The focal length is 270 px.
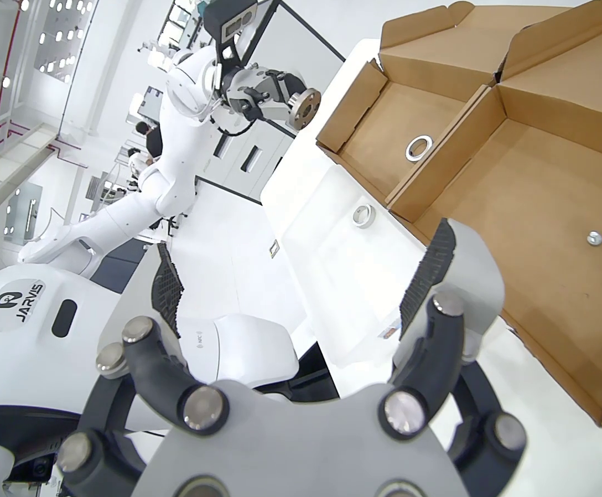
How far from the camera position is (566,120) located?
26.4 centimetres

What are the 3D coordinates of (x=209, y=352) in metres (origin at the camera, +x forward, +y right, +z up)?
(0.534, -0.183, -0.205)

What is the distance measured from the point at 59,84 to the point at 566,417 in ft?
23.682

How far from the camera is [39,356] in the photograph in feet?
1.154

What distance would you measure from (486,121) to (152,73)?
248.67 inches

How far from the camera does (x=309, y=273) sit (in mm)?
627

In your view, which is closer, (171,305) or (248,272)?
(171,305)

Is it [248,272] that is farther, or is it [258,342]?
[248,272]

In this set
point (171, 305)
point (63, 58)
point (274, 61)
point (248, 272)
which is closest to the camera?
point (171, 305)

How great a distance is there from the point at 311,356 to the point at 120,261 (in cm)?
403.5

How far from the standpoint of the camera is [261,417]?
0.060 metres

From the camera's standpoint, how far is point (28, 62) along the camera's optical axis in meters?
4.147

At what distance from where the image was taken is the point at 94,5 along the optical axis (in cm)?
401.0

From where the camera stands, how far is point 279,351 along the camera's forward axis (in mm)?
616

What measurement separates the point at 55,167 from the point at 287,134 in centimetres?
619.6

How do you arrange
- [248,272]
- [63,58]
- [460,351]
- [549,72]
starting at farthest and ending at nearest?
[63,58], [248,272], [549,72], [460,351]

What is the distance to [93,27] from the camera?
418.0 centimetres

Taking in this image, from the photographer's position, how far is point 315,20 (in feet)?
8.993

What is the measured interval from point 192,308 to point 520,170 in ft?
12.213

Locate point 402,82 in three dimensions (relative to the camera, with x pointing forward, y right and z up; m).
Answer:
(0.530, 0.213, 0.353)

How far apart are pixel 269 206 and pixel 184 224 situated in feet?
15.951

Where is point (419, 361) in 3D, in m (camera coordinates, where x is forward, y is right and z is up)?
(0.064, 0.028, -0.027)

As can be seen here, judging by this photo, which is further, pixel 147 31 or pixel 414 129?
pixel 147 31
